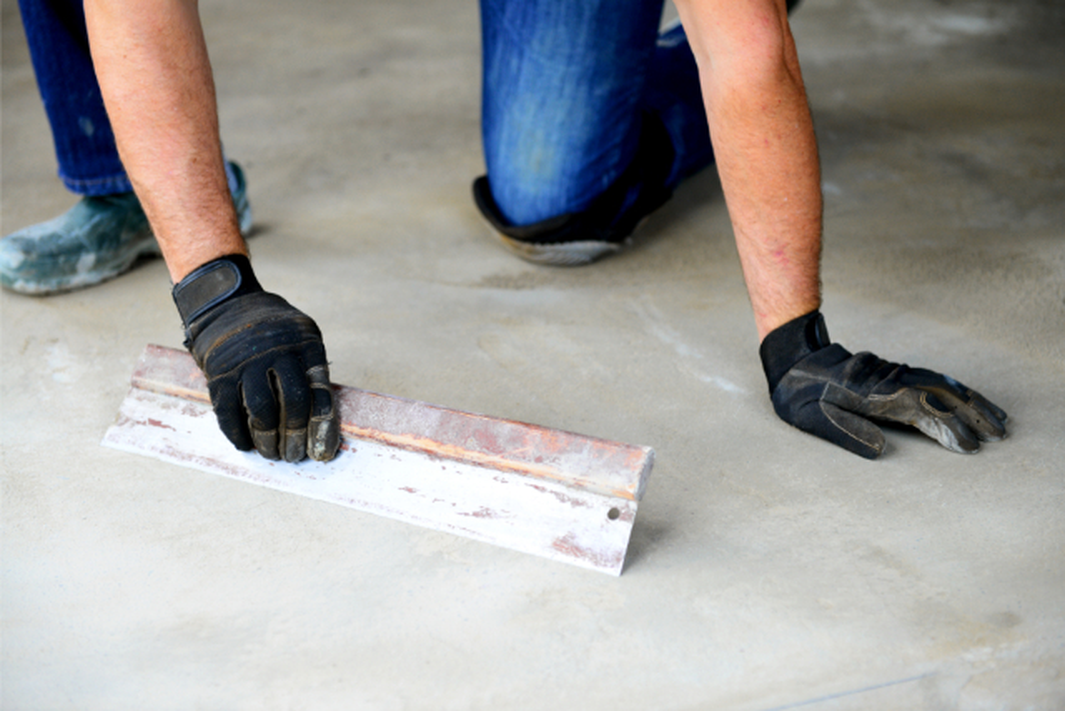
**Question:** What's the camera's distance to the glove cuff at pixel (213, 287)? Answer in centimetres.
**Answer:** 133.2

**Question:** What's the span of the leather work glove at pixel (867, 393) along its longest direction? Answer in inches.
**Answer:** 9.4

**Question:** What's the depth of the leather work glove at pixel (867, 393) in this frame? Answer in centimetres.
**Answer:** 133.7

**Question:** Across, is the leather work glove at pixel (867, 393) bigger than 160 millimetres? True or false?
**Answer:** false

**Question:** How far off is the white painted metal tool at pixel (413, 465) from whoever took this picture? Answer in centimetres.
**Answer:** 127.5

